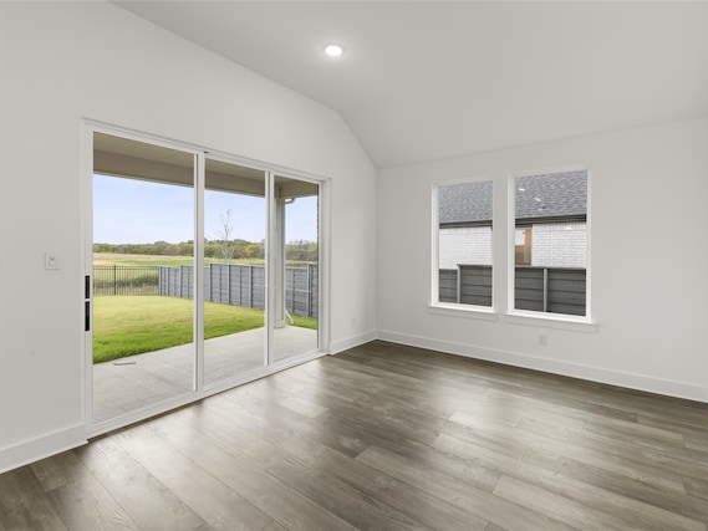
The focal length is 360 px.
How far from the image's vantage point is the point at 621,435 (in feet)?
8.46

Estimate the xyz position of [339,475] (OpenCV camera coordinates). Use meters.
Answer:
(-0.09, 1.26, 2.14)

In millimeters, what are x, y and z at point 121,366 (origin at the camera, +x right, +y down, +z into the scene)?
(-2036, 883, 3195)

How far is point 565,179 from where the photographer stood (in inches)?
155

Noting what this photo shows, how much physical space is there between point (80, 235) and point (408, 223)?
3722 millimetres

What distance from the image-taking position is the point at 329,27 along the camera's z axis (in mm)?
2885

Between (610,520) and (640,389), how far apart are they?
224cm

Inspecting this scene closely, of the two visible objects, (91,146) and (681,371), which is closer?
(91,146)

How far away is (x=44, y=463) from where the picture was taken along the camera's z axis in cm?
230

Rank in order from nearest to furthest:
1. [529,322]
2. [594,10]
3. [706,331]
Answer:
[594,10] < [706,331] < [529,322]

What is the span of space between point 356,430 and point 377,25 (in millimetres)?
3152

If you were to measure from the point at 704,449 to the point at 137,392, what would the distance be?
434 centimetres

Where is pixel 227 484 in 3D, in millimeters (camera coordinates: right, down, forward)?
(-726, 1257, 2075)

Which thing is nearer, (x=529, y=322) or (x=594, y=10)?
(x=594, y=10)

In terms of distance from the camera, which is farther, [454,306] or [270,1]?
[454,306]

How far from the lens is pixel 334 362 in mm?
4301

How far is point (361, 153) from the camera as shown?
5049 mm

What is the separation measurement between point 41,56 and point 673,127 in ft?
16.6

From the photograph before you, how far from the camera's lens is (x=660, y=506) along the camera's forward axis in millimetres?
1853

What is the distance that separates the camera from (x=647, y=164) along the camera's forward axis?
11.1 feet

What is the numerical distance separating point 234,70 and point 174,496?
345 cm

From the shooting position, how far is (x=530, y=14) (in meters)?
2.60

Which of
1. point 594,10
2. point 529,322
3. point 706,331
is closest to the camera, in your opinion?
point 594,10
